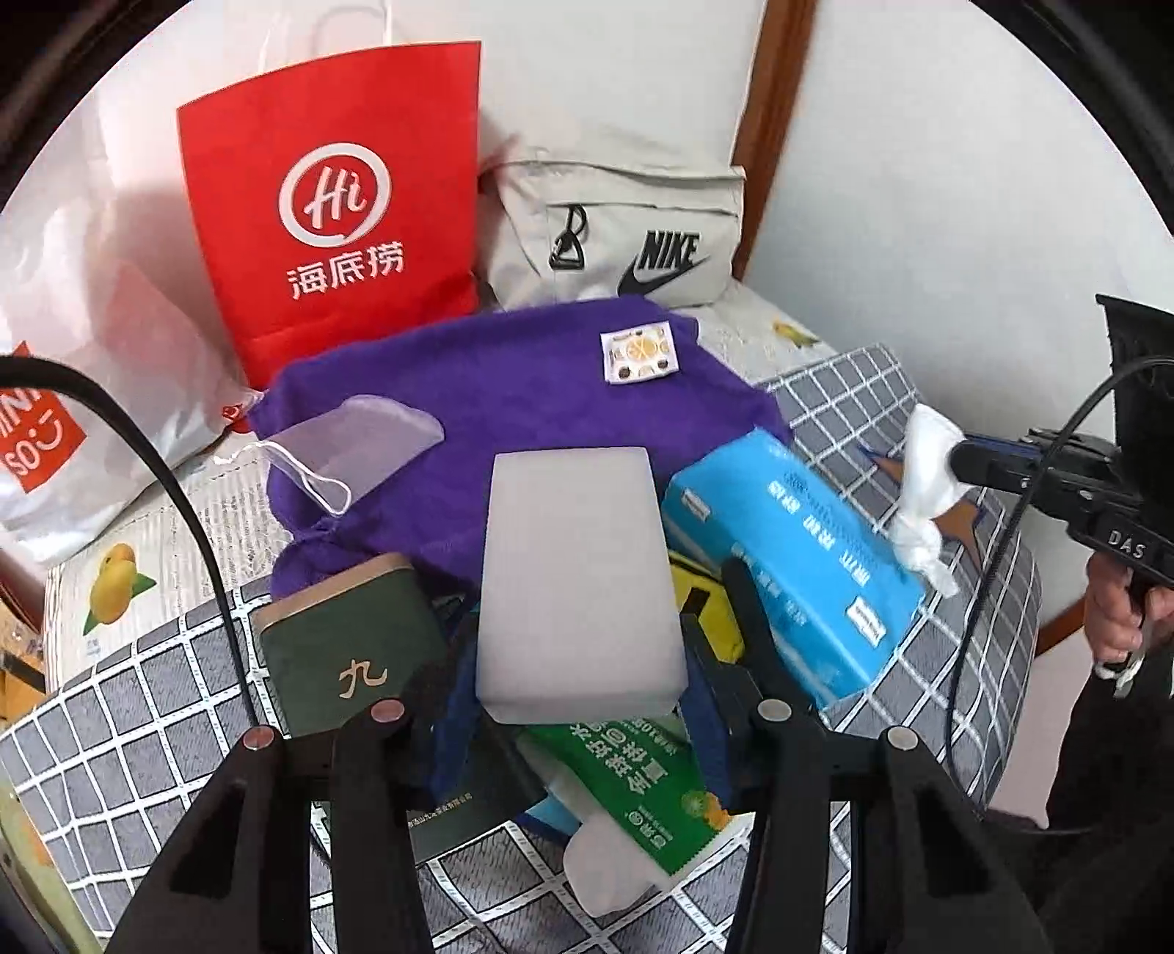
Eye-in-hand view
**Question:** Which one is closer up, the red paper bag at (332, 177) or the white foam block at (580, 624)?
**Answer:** The white foam block, by the look of it.

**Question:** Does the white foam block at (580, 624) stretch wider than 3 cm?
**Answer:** yes

